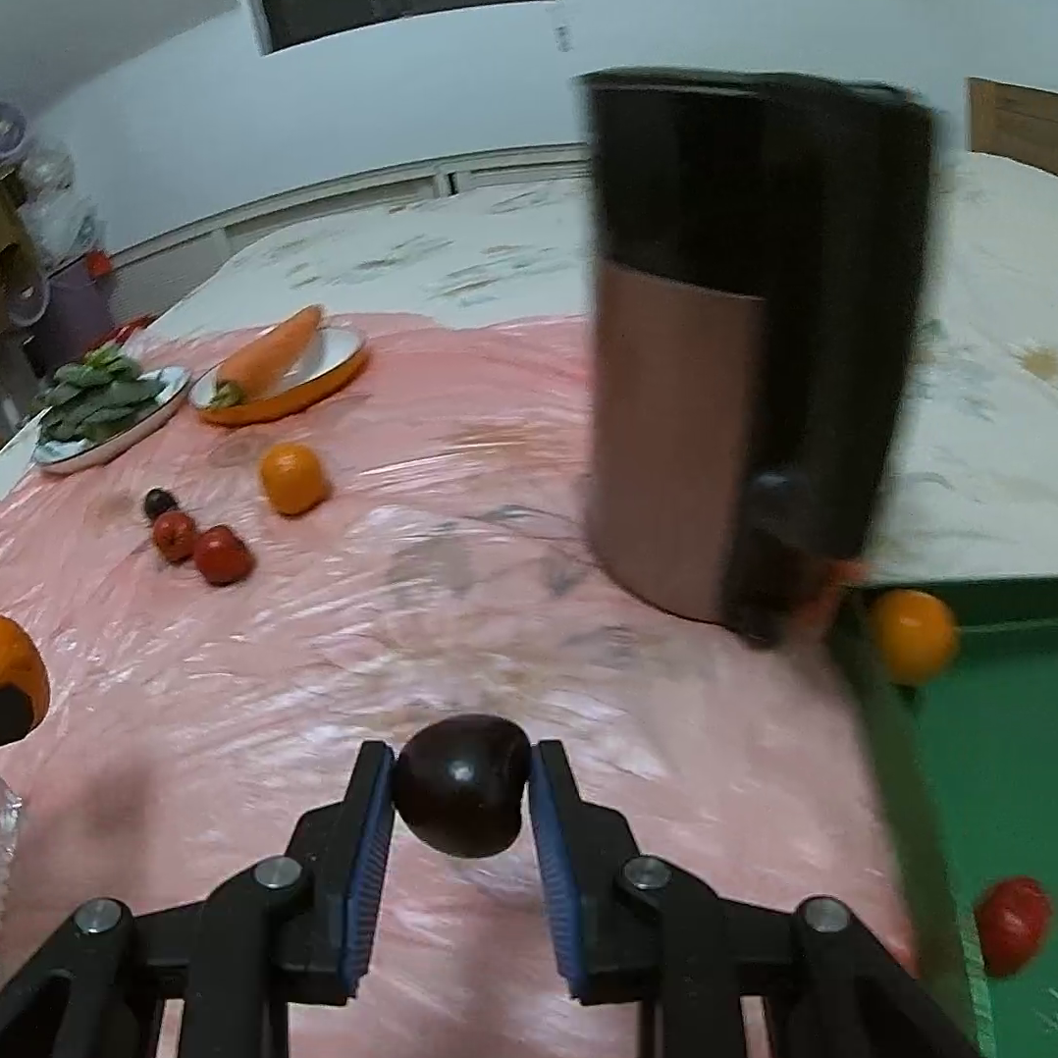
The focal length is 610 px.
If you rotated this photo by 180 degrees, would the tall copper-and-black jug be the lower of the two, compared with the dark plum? yes
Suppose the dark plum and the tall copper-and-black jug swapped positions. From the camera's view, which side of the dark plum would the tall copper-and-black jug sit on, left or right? left
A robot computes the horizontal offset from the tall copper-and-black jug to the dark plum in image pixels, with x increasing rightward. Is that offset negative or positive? negative
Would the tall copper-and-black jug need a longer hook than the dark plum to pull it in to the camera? yes
